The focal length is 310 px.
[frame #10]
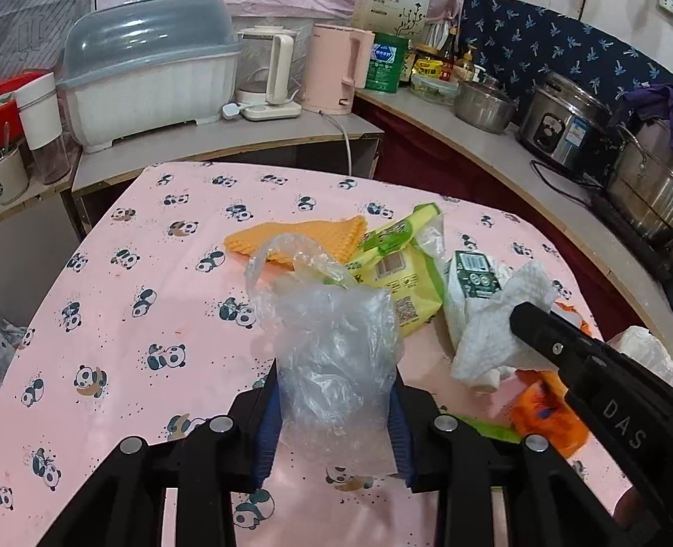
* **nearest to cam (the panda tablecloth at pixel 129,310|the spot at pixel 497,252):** The panda tablecloth at pixel 129,310
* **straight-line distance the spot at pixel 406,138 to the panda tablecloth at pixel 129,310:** 73.3 centimeters
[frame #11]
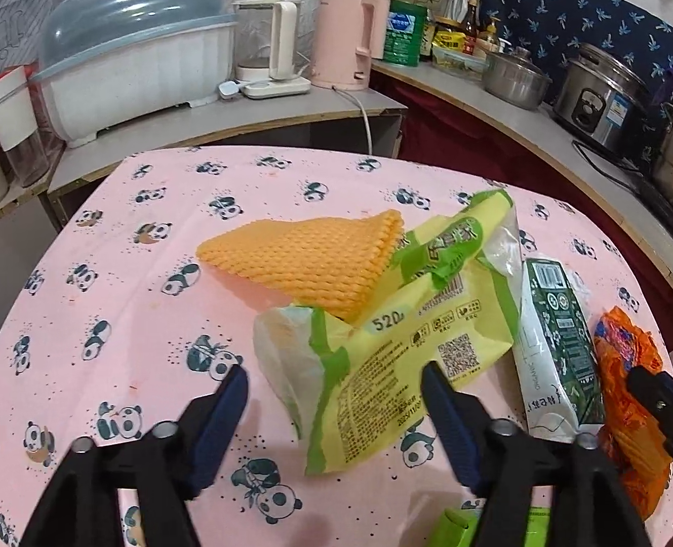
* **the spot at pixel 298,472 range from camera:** 13.4 centimeters
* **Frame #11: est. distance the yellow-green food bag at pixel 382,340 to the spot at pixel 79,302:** 23.8 centimeters
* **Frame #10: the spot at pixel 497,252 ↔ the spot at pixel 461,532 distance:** 40.3 centimeters
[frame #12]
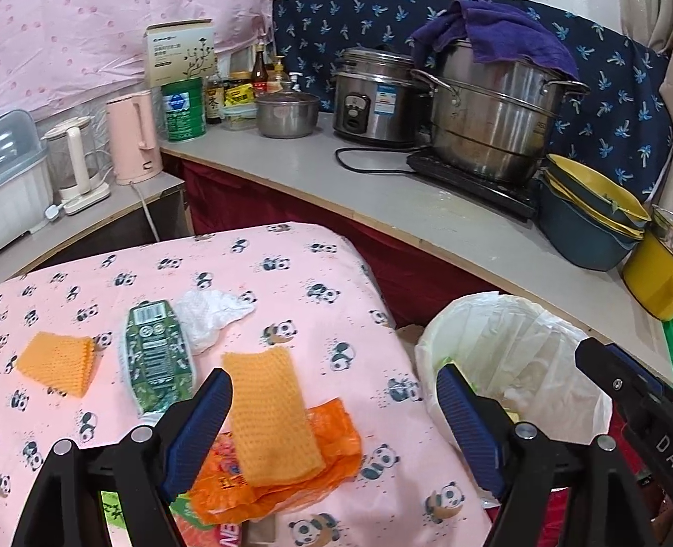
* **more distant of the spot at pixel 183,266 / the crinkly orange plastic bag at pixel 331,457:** The spot at pixel 183,266
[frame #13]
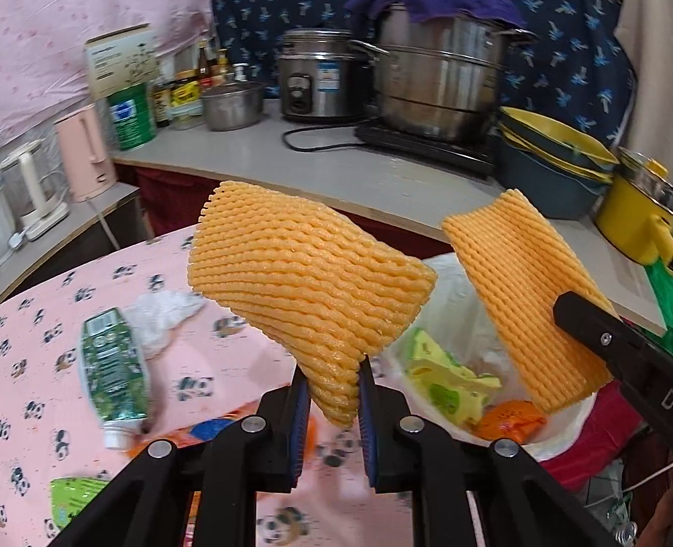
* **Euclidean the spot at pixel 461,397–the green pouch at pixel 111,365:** 37.2 centimeters
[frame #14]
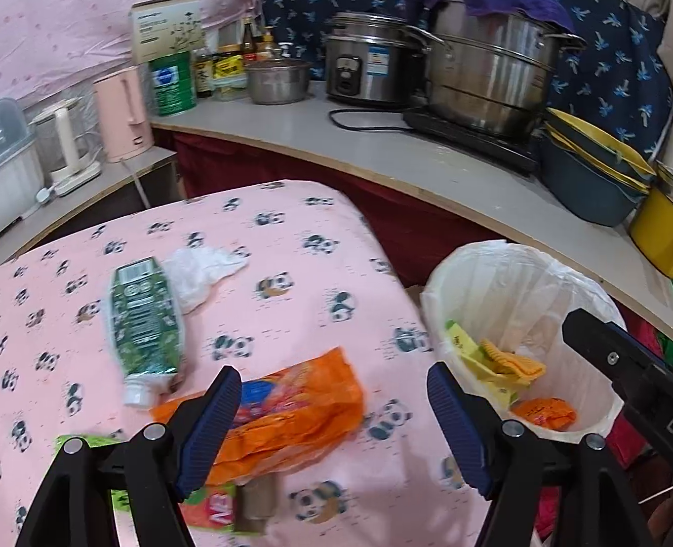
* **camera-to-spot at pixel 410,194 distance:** 41.3 centimeters
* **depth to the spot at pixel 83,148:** 57.0 centimeters
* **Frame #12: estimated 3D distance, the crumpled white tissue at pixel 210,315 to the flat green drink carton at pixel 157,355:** 8.2 centimeters
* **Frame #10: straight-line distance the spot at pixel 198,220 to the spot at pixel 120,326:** 16.2 centimeters
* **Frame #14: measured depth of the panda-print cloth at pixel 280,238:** 34.9 centimeters
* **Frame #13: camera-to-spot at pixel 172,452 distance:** 6.0 centimeters
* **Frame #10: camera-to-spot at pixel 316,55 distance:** 64.0 centimeters
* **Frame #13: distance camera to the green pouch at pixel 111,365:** 21.3 centimeters
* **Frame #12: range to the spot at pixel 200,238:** 44.6 centimeters
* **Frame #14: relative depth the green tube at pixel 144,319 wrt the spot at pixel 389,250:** -41.0 centimeters
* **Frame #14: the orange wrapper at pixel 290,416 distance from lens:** 18.2 centimeters
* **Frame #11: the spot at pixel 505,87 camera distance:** 58.0 centimeters
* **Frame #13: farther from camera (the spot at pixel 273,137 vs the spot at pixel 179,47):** The spot at pixel 179,47
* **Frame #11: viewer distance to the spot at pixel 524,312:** 16.2 centimeters
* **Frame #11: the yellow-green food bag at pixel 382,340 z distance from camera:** 9.1 centimeters
